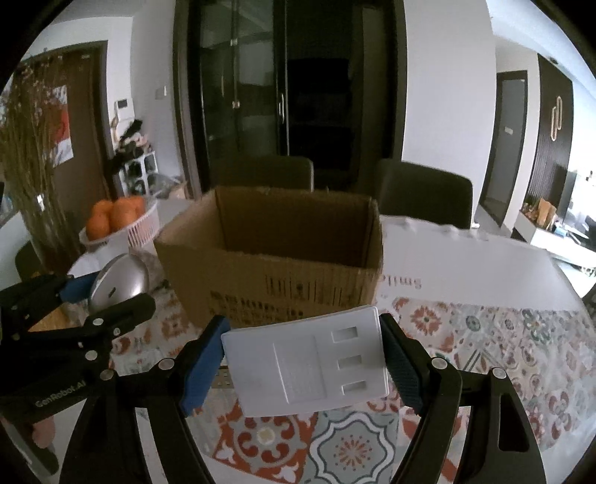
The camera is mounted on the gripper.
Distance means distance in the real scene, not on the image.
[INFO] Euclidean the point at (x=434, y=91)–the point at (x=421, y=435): 1472 mm
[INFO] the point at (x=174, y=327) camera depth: 298 mm
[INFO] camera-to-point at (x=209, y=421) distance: 193 mm
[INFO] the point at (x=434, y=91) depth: 880 mm
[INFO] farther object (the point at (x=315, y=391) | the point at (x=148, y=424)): the point at (x=148, y=424)
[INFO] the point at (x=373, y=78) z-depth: 1107 mm
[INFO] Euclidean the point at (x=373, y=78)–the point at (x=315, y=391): 1650 mm
